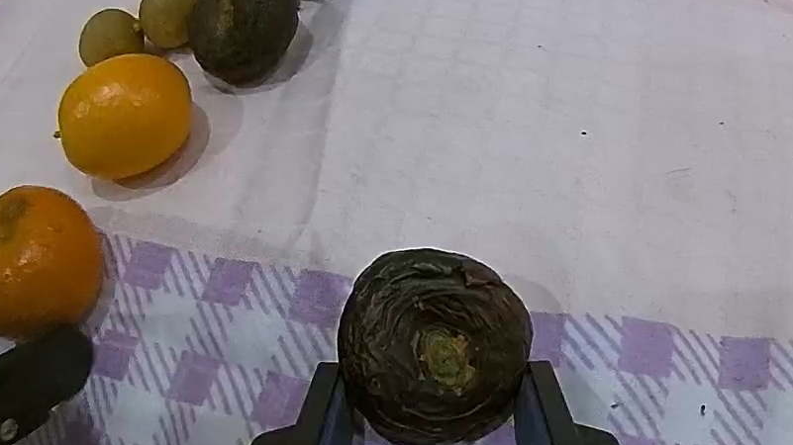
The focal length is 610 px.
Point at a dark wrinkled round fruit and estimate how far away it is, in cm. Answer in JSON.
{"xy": [433, 337], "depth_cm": 11.0}
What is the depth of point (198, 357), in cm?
13.8
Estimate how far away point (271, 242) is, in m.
0.152
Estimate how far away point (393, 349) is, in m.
0.109
